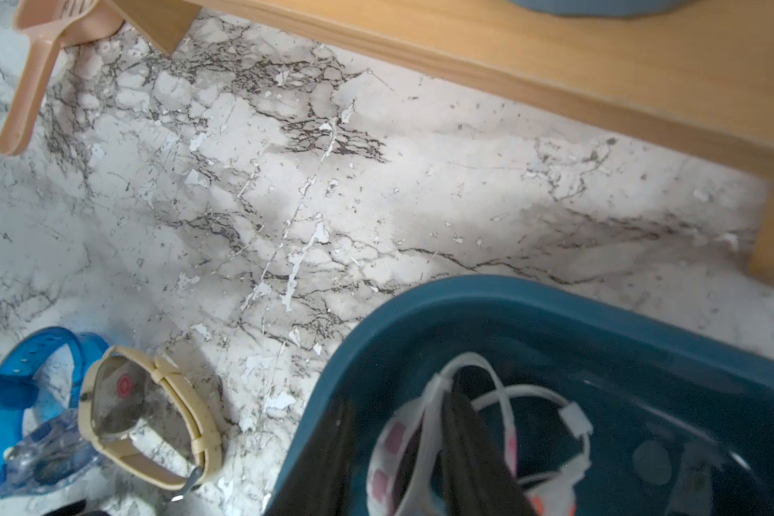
Query: If this picture were rotated 90 degrees counterclockwise, which of the blue watch at x=30, y=466 or the beige watch at x=120, y=375 would be further left?
Result: the beige watch
Query: Suppose someone pokes the blue watch at x=30, y=466 so it slides left in the picture; does it go toward the centre or away from the centre of the frame?
Result: away from the centre
